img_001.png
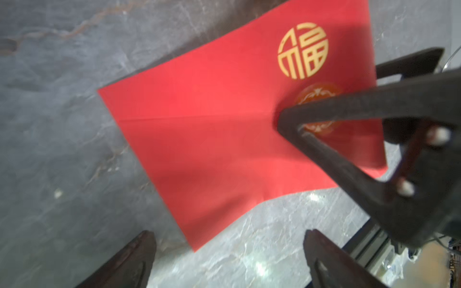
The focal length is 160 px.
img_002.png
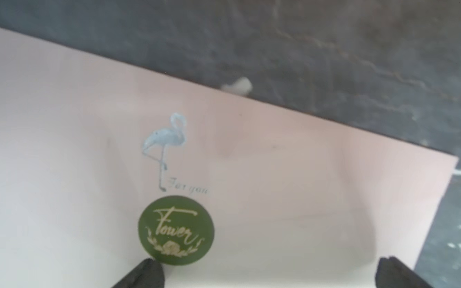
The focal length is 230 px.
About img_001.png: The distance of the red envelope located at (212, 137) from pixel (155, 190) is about 4.7 cm.
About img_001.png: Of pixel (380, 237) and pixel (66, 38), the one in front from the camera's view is pixel (66, 38).
